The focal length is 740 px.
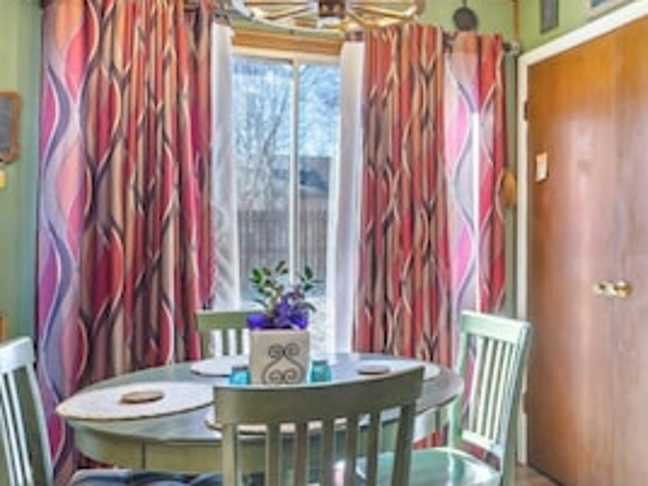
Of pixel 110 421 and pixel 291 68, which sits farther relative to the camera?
pixel 291 68

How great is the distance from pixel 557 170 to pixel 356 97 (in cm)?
101

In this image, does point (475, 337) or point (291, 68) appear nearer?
point (475, 337)

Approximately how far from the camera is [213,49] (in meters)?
3.48

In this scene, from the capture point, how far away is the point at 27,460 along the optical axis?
2.19 m

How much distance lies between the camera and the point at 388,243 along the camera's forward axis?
11.6 ft

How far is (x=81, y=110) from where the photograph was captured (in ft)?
10.9

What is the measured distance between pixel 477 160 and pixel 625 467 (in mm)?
1642

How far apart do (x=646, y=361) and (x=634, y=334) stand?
0.13 meters

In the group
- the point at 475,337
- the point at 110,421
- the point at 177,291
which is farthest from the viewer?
the point at 177,291

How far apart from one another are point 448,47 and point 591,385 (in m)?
1.79

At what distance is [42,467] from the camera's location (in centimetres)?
225

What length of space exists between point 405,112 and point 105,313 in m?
1.58

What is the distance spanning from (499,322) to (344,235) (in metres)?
1.22

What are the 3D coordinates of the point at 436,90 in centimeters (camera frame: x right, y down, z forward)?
(56, -73, 359)

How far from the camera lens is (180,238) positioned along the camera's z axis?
3.33 metres

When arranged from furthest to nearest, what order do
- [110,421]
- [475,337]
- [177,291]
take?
[177,291] > [475,337] > [110,421]

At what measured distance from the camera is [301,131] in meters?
3.69

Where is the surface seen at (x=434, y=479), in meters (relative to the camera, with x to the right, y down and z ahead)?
(0.34, 0.73, 2.20)

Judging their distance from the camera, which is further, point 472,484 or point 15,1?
point 15,1

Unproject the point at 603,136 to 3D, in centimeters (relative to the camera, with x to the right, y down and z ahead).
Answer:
(122, -47, 308)

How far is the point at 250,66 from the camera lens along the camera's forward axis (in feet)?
12.1

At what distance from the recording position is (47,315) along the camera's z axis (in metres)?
3.24
